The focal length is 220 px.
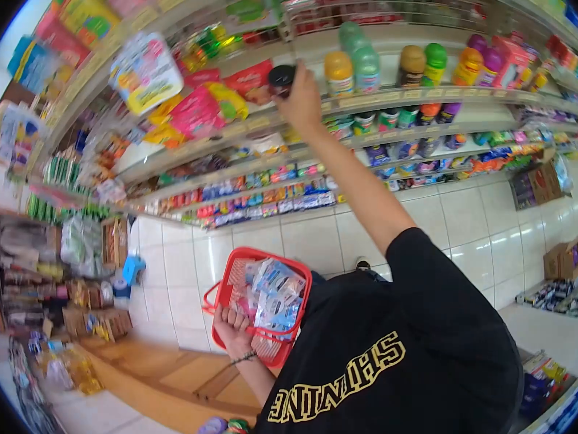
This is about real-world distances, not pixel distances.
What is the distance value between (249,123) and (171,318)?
2.23m

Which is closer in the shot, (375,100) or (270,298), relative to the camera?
(375,100)

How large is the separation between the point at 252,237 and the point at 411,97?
60.73 inches

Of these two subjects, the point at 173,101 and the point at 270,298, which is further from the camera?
the point at 270,298

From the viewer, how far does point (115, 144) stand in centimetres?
66.4

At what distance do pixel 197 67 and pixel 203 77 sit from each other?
0.53 m

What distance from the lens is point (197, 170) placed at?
0.76m

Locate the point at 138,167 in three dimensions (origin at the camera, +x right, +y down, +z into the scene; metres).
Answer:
(-0.603, -0.195, 0.729)

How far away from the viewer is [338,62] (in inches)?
14.74

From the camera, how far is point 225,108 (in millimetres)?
518

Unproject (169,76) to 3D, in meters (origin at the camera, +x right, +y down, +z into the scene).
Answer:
(-0.145, -0.166, 0.199)

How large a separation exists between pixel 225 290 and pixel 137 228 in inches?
89.27

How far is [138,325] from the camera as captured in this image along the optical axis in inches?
82.54

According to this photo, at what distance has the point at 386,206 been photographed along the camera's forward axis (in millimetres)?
359

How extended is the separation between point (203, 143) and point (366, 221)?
0.48m

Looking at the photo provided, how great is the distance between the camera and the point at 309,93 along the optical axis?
406 millimetres

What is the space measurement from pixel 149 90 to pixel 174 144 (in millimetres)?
406

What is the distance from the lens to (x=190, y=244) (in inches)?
78.18

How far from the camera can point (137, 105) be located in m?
0.22

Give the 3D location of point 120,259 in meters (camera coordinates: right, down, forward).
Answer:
(-2.099, 0.527, 2.161)
